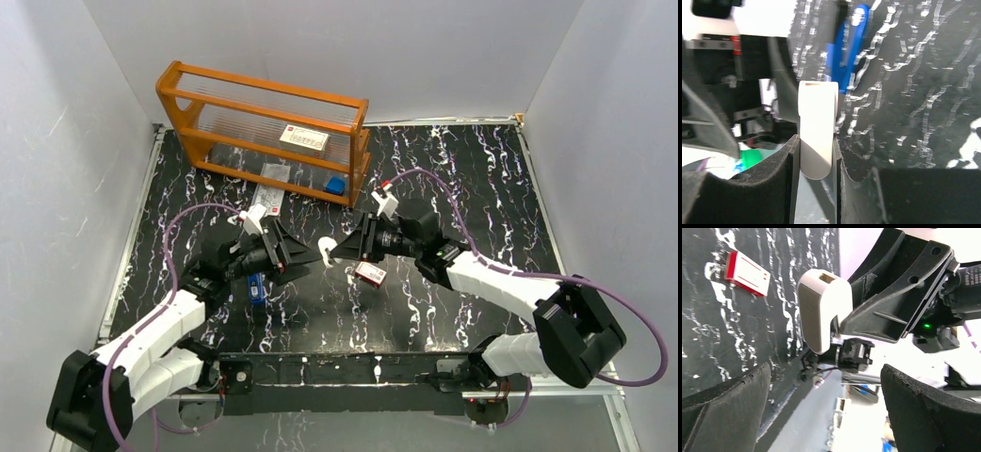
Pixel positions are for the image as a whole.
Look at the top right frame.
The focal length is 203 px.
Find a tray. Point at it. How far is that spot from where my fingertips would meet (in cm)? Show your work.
Where the fingertips would meet: at (816, 138), depth ≈ 14.9 cm
Tray: at (817, 126), depth ≈ 13.5 cm
Forward = object depth - fingertip depth = 13.5 - 14.9 = -1.4 cm
Right of the fingertips ≈ 0.1 cm
Down from the fingertips ≈ -0.9 cm
Straight-line distance = √(forward² + right² + down²) = √((-1.4)² + 0.1² + (-0.9)²) = 1.7 cm
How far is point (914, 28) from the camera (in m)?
0.260
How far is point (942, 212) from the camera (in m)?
0.029
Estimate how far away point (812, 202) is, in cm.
47.4
